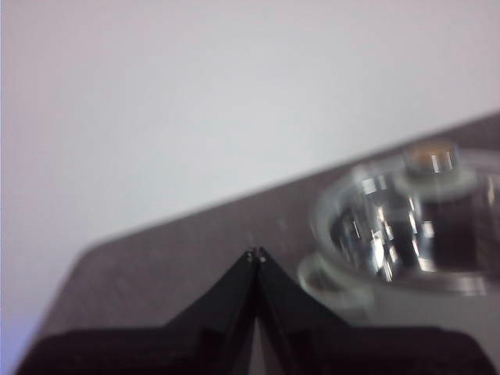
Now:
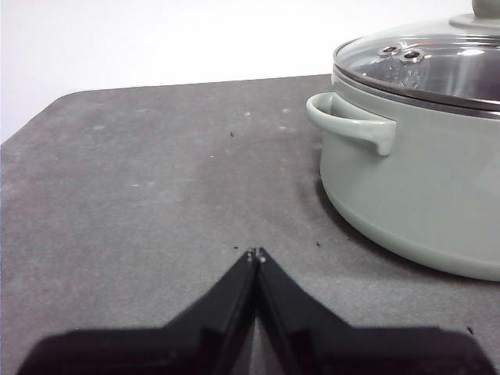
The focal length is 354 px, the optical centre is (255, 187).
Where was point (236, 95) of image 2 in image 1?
[235, 217]
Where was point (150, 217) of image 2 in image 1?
out of view
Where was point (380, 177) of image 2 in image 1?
hidden
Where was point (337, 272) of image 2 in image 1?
out of view
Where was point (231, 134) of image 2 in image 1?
hidden
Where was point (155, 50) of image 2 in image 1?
[156, 193]
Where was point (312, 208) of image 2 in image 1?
hidden
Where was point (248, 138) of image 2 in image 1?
hidden
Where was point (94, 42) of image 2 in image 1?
[104, 200]
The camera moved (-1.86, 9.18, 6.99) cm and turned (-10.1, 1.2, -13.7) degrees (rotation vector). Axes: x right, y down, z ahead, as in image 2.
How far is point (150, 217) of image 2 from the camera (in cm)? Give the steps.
Match in image 1: out of view, so can't triangulate
Estimated depth ≈ 35.3 cm
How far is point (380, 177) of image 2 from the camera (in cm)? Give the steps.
Match in image 1: hidden, so can't triangulate
Estimated depth ≈ 25.0 cm
